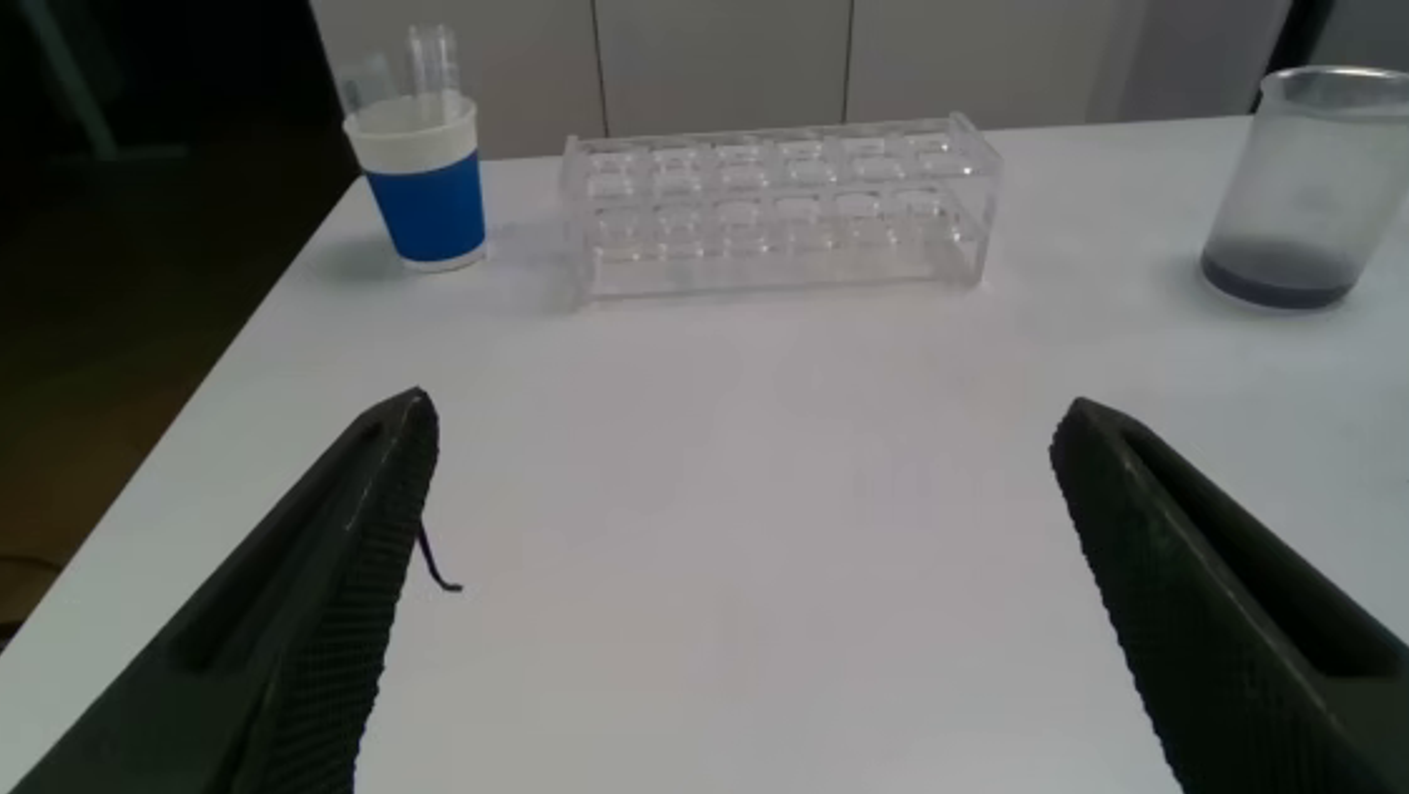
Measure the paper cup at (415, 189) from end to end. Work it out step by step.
Actual size: about 10.3 cm
Opposite edges: (407, 96), (422, 269)
Apparent size = sqrt((422 - 407)^2 + (269 - 96)^2) = 174 px
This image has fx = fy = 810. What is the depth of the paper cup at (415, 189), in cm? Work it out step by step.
Depth = focal length * actual size / apparent size = 810 * 10.3 / 174 = 47.9 cm
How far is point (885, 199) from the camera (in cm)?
45.1
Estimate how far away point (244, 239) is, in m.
2.317
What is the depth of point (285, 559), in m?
0.083
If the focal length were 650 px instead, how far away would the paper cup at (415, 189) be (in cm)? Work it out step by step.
Depth = focal length * actual size / apparent size = 650 * 10.3 / 174 = 38.5 cm
